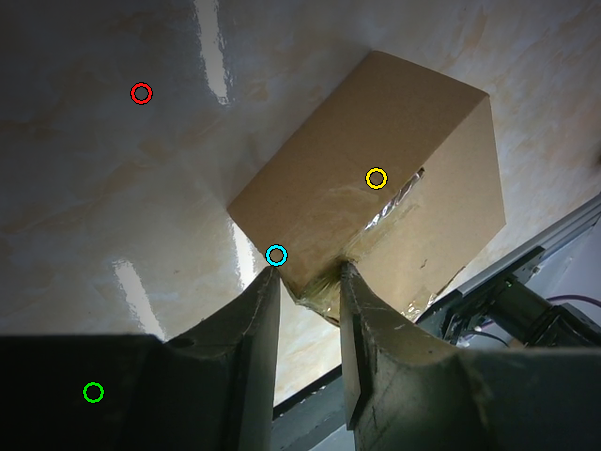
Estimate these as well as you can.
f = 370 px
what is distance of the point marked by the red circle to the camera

Its depth is about 12.2 cm.

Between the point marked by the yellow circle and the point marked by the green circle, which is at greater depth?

That's the point marked by the yellow circle.

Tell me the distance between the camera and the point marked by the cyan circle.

14.2 cm or so.

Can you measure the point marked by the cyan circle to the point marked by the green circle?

Approximately 11.1 cm.

